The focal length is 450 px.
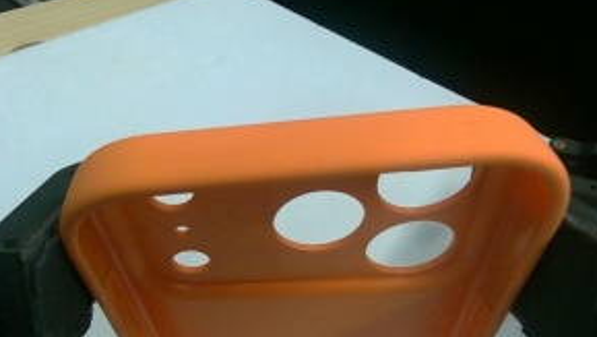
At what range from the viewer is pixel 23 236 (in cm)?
6.4

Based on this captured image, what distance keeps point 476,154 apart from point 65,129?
0.29 meters

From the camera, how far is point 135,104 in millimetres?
323

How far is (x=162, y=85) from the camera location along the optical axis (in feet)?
1.14

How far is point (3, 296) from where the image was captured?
0.207 feet

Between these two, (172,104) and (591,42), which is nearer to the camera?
(172,104)

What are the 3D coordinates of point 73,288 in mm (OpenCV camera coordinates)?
(-39, 21, 75)

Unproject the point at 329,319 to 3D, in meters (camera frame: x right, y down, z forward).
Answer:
(0.006, 0.032, 0.096)

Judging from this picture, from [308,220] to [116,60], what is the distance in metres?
0.21

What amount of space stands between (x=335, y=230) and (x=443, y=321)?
0.19 metres

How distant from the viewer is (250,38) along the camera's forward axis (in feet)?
1.43

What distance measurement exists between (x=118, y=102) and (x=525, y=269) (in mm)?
302

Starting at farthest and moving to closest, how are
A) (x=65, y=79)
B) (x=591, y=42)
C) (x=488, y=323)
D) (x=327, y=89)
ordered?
(x=591, y=42), (x=327, y=89), (x=65, y=79), (x=488, y=323)

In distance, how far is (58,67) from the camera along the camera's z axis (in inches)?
13.01

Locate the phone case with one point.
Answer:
(321,249)

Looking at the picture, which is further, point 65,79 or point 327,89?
point 327,89

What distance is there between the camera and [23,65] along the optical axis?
321 millimetres

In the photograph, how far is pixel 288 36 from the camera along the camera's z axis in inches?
17.95
